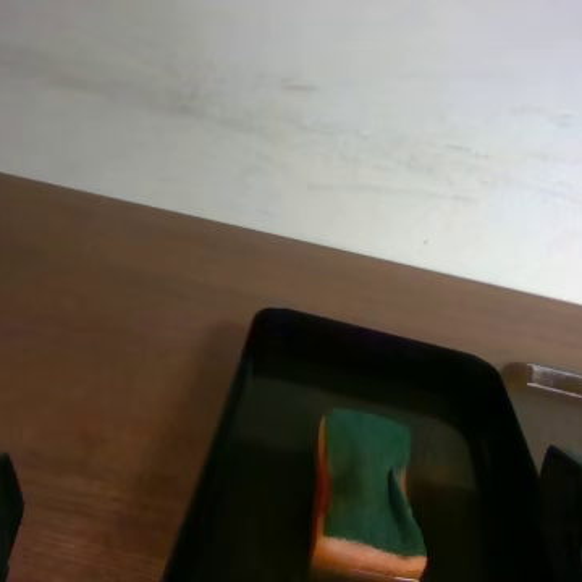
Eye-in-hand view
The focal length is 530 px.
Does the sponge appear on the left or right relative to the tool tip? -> Right
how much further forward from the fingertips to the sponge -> 10.4 cm
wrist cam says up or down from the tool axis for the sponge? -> Down
